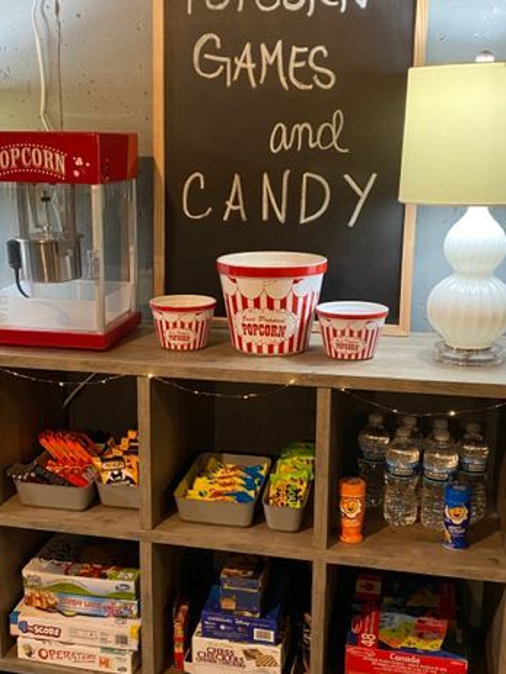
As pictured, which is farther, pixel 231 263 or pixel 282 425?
pixel 282 425

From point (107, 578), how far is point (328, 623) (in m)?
0.48

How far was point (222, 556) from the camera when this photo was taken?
7.40 ft

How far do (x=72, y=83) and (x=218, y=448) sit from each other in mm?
934

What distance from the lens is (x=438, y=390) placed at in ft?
5.38

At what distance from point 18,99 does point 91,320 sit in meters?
0.63

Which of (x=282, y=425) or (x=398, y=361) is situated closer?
(x=398, y=361)

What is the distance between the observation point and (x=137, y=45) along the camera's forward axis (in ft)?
6.72

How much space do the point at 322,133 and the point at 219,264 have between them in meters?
0.41

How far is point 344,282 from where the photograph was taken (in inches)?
79.8

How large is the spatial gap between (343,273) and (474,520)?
601mm

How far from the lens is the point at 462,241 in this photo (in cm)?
177

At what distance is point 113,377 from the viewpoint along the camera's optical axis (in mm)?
2161

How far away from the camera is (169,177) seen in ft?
6.77

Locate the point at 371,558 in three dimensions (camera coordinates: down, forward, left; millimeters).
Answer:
(434, 1766, -231)

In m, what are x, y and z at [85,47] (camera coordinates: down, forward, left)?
(-0.67, 2.07, 0.39)

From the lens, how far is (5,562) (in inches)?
78.1

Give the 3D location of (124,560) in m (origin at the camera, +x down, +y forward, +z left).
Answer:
(0.52, 2.06, 0.30)

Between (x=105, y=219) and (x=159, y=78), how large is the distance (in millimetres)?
379

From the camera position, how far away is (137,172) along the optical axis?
2061mm
